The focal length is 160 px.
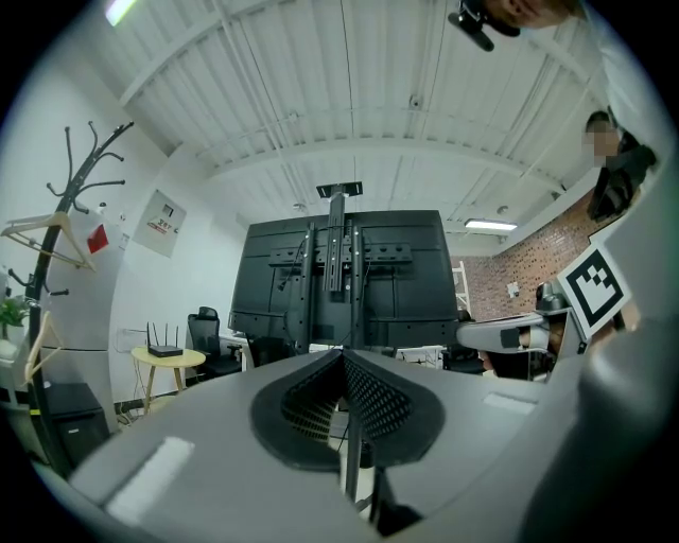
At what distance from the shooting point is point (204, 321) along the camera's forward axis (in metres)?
1.66

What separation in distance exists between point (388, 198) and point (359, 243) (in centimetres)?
210.0

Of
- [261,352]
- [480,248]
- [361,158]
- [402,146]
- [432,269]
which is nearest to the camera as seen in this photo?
[432,269]

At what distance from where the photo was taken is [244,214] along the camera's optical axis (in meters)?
2.72

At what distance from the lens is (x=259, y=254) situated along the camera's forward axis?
87.3 cm

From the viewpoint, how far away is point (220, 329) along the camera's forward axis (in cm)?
200.6

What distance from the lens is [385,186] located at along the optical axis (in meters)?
2.06

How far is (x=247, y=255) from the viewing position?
893 millimetres

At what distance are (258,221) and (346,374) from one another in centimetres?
341.9

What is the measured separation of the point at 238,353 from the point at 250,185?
241.5 centimetres

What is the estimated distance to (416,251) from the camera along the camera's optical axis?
704 millimetres

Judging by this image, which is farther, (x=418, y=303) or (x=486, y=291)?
(x=486, y=291)

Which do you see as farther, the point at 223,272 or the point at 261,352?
the point at 223,272

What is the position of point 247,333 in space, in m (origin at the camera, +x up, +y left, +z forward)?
(-0.309, 0.450, 0.715)

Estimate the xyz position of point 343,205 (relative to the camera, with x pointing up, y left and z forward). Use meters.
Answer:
(0.332, -0.029, 0.756)

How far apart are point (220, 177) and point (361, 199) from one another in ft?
6.71

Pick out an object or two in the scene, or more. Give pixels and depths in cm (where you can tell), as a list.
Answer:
- stand (336, 265): 66.0 cm
- coat rack (64, 207)

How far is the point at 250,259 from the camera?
0.88 metres
